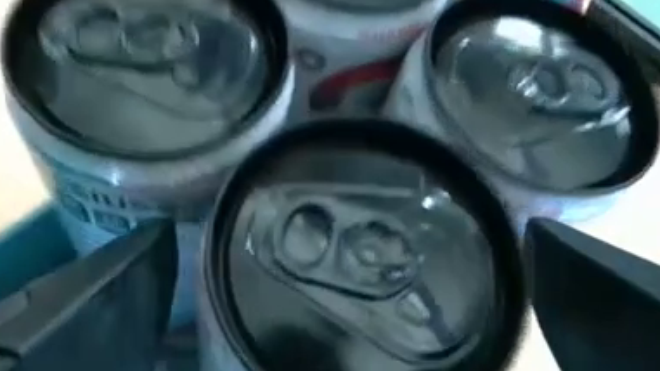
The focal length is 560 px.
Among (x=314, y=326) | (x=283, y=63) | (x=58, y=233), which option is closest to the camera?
(x=314, y=326)

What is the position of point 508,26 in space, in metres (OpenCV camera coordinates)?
(0.041, -0.037, 0.129)

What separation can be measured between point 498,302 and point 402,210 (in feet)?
0.071

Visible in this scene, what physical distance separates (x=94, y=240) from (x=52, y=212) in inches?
3.30

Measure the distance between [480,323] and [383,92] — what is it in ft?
0.224

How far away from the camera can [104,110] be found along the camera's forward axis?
99mm

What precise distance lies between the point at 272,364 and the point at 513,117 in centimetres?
6.9

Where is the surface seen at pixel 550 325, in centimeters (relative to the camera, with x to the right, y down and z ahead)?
(3.9, 2.5, 10.3)

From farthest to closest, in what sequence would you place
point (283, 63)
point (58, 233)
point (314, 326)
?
point (58, 233)
point (283, 63)
point (314, 326)

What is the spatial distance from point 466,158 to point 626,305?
0.120 ft

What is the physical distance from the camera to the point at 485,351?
0.092m

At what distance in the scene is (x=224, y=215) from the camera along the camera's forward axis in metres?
0.094

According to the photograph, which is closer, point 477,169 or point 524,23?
point 477,169

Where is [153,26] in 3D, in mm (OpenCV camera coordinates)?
(-35, -32, 109)

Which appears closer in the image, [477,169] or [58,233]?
[477,169]

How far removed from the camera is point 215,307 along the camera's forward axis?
8.7 cm

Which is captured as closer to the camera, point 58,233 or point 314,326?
point 314,326

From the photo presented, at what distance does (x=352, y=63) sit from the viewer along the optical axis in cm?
13.2

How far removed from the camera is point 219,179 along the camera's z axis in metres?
0.102

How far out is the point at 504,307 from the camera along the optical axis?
0.314 ft

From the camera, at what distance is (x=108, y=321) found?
0.240ft

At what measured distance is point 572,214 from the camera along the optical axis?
114 mm

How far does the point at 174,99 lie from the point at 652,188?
0.308m
